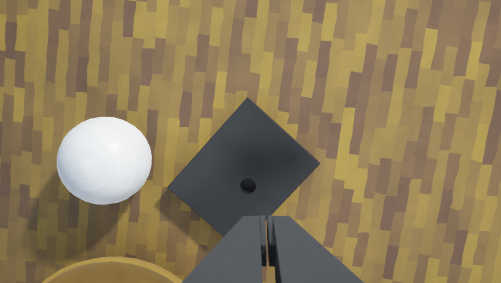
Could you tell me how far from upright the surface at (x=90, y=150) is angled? around 67°
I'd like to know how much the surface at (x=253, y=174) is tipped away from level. around 0°
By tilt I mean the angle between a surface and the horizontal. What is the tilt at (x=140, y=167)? around 69°
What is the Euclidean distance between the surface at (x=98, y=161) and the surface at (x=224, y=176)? around 95 mm
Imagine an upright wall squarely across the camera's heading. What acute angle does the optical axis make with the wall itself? around 7°
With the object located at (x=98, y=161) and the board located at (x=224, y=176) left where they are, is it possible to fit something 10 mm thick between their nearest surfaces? yes
